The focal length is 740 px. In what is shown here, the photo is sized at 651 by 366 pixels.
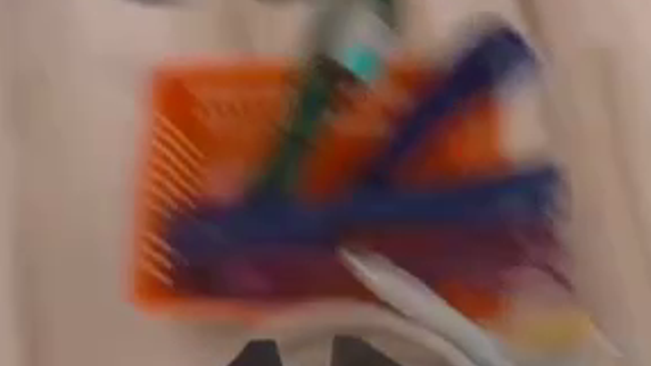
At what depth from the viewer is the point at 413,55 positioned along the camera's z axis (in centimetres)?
39.1

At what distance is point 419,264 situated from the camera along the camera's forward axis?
0.962 feet

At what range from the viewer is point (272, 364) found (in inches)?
3.64

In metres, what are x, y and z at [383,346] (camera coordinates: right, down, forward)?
(0.020, 0.060, 0.268)

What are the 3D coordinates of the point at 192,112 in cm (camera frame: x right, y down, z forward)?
(-6.5, -3.4, 35.5)

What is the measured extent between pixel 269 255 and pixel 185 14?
16.2 cm

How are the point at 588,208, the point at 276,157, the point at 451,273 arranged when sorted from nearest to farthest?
the point at 451,273 < the point at 276,157 < the point at 588,208

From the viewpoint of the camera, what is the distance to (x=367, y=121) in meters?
0.341

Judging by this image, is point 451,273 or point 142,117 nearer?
point 451,273

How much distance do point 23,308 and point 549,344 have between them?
0.800 ft

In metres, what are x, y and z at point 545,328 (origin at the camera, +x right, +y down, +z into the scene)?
(0.079, 0.054, 0.277)

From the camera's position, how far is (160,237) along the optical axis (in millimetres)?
315

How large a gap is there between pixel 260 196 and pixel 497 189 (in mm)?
100

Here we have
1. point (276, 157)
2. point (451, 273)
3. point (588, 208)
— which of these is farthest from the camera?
point (588, 208)

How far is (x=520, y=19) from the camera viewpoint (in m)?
0.396

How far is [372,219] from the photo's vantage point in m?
0.298

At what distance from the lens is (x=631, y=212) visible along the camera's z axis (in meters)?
0.363

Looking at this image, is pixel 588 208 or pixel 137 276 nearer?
pixel 137 276

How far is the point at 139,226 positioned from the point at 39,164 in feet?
0.331

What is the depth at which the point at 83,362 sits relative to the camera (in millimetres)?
342

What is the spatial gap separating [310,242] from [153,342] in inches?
3.95

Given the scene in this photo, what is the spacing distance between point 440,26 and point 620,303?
0.530ft

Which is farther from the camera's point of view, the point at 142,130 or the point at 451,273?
the point at 142,130
